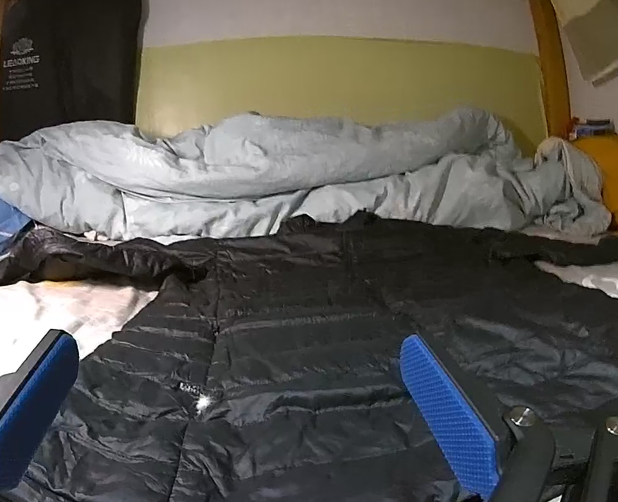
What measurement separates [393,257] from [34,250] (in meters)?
0.532

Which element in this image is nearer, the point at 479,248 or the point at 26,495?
the point at 26,495

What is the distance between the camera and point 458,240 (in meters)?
0.634

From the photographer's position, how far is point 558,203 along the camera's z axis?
2.963ft

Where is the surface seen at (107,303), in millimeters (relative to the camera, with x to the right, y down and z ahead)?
(-245, 69, 430)

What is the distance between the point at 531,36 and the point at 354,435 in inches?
63.50

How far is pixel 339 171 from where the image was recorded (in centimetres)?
80.4

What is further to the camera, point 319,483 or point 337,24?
point 337,24

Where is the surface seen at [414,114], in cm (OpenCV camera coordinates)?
(35.8, -43.3, 118.5)

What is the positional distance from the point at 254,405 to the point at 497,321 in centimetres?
21.4

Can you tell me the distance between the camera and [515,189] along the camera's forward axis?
88.1 centimetres

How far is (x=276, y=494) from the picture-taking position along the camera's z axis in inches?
6.16

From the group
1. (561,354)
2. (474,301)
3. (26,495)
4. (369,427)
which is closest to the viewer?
(26,495)

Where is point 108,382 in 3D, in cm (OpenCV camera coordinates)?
(-14.0, 9.9, 24.2)

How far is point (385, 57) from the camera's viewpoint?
3.741ft

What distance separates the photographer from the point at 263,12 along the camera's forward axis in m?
1.064

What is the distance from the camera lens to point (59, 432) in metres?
0.173

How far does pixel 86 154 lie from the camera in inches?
30.18

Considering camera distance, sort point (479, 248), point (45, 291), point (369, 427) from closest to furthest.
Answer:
point (369, 427) < point (45, 291) < point (479, 248)

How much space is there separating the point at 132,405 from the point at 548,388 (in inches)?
11.30

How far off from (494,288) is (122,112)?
43.32 inches

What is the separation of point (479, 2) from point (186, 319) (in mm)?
1462

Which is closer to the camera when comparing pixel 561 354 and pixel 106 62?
pixel 561 354
